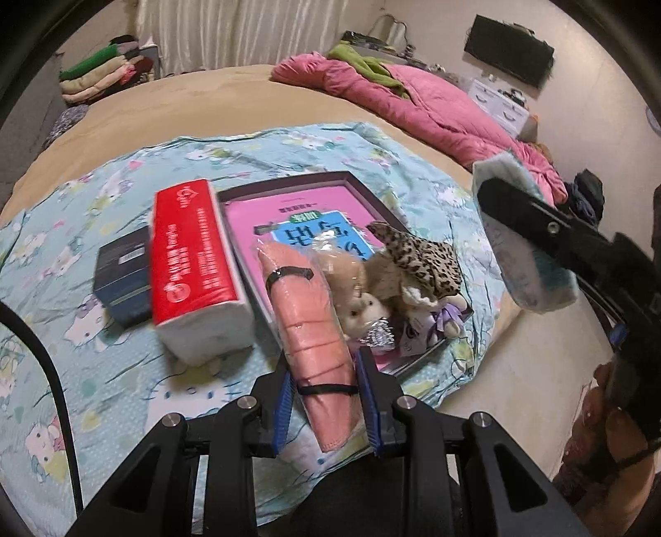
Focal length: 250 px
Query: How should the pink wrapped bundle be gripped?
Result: Gently, around its middle.
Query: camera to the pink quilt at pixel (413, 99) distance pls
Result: 75.6 cm
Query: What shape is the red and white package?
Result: It is a rectangular block.
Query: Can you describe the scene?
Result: A black gripper reaches over a bed covered with a light blue patterned cloth, where packages and a tray of small plush toys are laid out. Behind it are a crumpled pink quilt, a stack of folded fabrics and a dark screen on the wall.
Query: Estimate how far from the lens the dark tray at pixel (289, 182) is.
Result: 36.5 cm
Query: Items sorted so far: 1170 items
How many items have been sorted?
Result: 1170 items.
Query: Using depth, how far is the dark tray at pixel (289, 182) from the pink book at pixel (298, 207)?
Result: 4.6 cm
